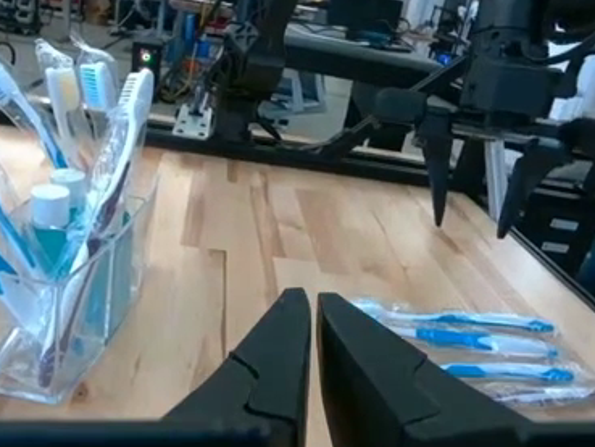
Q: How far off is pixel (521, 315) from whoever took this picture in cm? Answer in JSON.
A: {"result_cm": 51.9}
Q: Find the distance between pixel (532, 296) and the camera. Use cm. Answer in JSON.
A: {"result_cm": 56.3}
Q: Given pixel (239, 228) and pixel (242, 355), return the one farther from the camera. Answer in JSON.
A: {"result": "pixel (239, 228)"}
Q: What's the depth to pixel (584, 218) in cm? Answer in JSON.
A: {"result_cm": 89.9}
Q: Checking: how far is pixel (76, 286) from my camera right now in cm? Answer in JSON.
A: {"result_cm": 28.7}
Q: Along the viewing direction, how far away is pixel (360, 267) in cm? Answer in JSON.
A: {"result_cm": 54.6}
